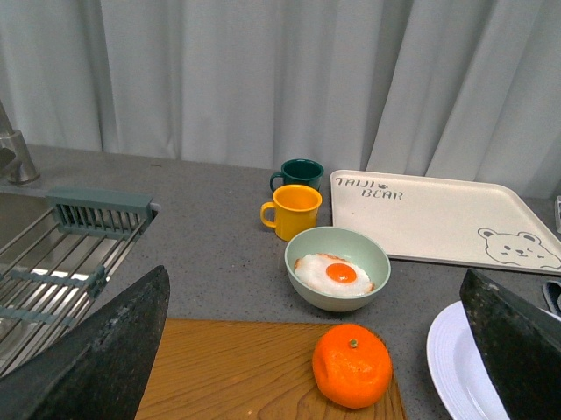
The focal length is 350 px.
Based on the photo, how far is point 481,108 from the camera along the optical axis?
0.629 m

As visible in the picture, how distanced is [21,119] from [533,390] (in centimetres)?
96.8

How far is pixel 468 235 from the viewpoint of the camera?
0.591 meters

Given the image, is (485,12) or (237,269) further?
(485,12)

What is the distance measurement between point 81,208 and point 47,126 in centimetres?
27.5

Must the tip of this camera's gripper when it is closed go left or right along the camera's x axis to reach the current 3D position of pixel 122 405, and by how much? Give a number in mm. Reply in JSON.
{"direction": "left", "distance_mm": 45}

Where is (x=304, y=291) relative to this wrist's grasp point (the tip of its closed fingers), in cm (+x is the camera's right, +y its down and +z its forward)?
(1.8, 7.0, 30.1)

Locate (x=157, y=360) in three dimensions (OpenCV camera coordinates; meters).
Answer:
(-0.126, 0.149, 0.357)

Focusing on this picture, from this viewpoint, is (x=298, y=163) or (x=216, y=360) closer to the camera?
(x=216, y=360)

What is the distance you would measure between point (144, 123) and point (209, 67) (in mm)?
196

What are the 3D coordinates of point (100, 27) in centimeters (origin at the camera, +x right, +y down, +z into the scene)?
(-33.9, -35.5, 65.5)

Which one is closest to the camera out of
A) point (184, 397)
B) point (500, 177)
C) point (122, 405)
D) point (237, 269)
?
point (122, 405)

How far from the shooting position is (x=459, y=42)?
59.3 cm

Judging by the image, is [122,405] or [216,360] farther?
[216,360]

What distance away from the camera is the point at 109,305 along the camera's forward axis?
0.079 m

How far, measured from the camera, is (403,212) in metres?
0.640

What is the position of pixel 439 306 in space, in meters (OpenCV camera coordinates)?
(0.210, 0.121, 0.458)

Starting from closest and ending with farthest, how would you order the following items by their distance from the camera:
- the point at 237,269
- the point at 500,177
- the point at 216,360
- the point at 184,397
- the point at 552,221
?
1. the point at 184,397
2. the point at 216,360
3. the point at 237,269
4. the point at 552,221
5. the point at 500,177

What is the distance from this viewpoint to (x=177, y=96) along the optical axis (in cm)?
71.2

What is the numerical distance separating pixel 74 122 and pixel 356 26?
613 mm

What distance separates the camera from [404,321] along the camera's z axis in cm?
43.4

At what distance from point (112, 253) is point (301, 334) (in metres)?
0.381

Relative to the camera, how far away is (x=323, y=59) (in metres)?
0.627

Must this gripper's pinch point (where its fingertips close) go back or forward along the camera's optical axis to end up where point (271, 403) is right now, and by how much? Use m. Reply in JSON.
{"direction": "forward", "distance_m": 0.226}

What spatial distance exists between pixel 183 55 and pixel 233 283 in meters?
0.447

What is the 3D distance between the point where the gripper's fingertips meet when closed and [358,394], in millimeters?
250

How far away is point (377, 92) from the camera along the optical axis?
2.148 ft
